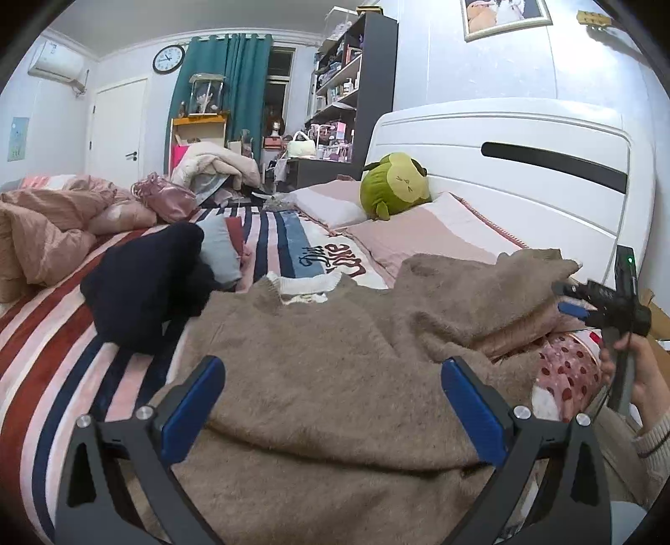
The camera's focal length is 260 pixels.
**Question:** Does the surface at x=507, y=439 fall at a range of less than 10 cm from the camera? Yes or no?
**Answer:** Yes

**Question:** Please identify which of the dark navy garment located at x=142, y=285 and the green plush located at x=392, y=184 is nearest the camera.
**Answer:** The dark navy garment

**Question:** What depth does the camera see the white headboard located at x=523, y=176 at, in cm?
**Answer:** Approximately 57.1 cm

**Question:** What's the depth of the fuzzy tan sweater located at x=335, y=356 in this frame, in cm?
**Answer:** Approximately 30.6 cm

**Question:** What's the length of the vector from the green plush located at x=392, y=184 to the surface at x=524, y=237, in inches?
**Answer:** Approximately 17.9 in

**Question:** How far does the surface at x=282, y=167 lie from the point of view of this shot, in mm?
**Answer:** Approximately 1773 mm

